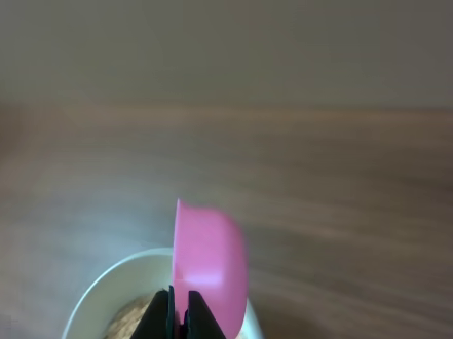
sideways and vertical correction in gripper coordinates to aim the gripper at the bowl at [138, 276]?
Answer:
left: 0.040 m, down: 0.140 m
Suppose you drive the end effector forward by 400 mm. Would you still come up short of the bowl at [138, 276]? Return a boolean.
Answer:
false
